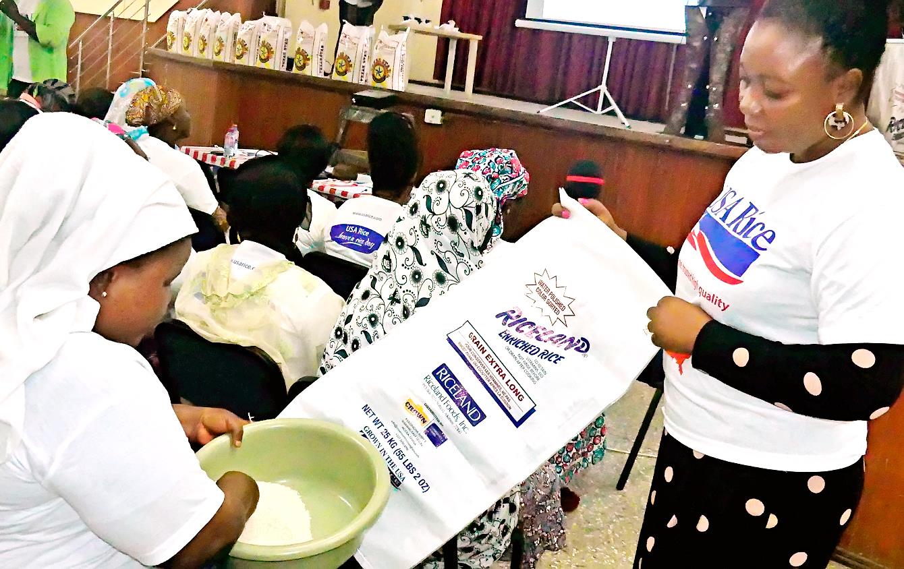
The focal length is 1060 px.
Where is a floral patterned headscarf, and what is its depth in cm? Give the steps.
Location: (417, 259)
Opposite edges: (322, 373), (484, 180)
Span in the image = sqrt((484 - 322)**2 + (373 - 180)**2) = 252 px
Physical span ~ 74.5 cm
Distance = focal length * physical span / span in the image = 1060 * 74.5 / 252 = 313.4 cm
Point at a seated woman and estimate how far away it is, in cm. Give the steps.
Location: (262, 276)
Opposite edges: (251, 160), (287, 387)
Span in the image = sqrt((287 - 251)**2 + (387 - 160)**2) = 230 px
Physical span ~ 75.2 cm
Distance = focal length * physical span / span in the image = 1060 * 75.2 / 230 = 346.6 cm
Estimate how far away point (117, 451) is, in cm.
229.9
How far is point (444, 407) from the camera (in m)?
2.727
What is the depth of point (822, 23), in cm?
239.6
